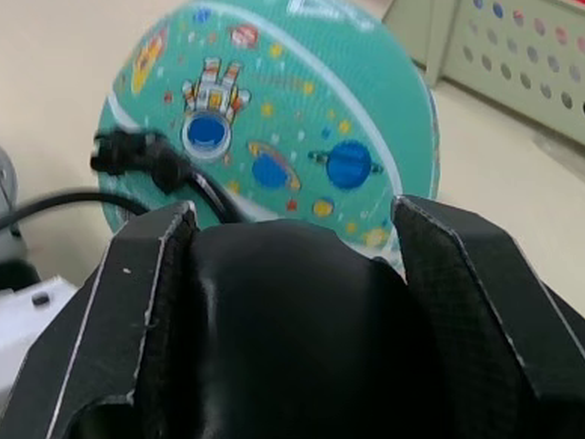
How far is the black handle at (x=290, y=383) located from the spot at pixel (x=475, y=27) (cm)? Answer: 50.5 centimeters
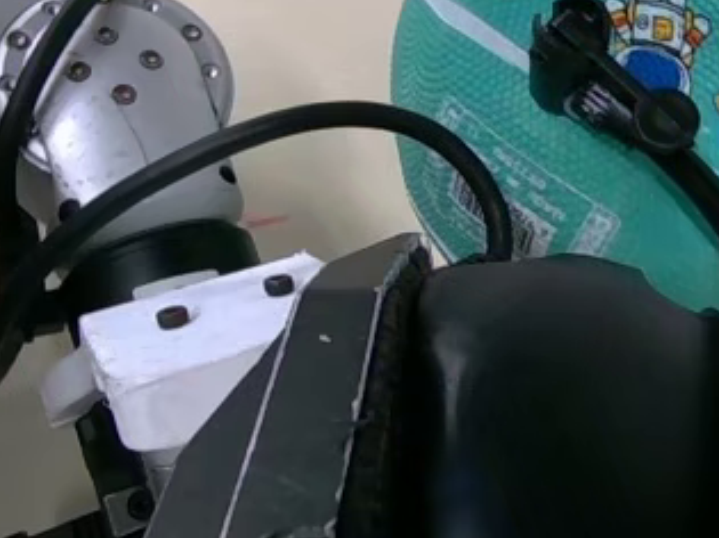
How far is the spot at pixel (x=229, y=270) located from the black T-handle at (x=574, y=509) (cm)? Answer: 16.8 centimeters
